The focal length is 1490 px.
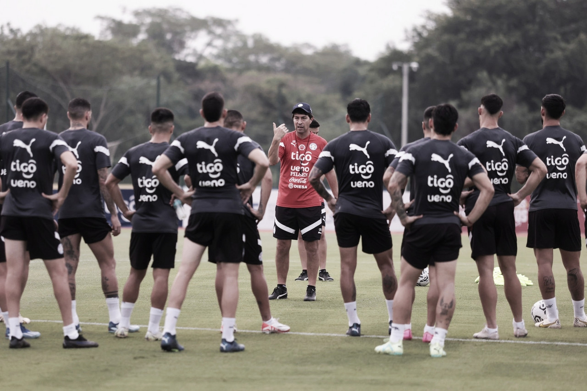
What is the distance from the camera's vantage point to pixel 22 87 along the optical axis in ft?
182

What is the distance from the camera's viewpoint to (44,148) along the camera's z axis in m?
12.6

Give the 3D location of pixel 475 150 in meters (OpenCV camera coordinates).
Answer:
(1.70, -0.42, 13.91)

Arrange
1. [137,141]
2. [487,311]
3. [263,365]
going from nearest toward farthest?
[263,365] → [487,311] → [137,141]

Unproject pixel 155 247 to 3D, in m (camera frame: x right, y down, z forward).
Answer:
(-1.25, 0.47, 13.41)

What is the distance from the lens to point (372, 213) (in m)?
13.9

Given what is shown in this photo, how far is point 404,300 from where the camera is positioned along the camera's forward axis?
12516 mm

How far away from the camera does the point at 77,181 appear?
45.8ft

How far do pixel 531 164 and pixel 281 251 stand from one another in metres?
5.36

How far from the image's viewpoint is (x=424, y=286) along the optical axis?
21.3 m

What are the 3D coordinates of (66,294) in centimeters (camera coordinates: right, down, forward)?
(-192, 84, 1262)

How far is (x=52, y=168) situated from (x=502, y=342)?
438 cm

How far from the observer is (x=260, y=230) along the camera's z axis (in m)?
45.8

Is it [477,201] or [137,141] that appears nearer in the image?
[477,201]

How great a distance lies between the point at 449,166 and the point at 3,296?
456 cm

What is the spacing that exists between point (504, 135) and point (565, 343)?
6.62 feet

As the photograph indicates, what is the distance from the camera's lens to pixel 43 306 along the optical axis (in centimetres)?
1730

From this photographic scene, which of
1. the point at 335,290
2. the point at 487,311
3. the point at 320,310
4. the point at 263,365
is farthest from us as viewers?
the point at 335,290

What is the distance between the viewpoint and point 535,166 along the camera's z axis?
45.9ft

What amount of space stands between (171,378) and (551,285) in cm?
560

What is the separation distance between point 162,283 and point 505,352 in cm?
307

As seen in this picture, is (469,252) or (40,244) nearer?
(40,244)

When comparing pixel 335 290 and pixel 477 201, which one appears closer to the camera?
pixel 477 201
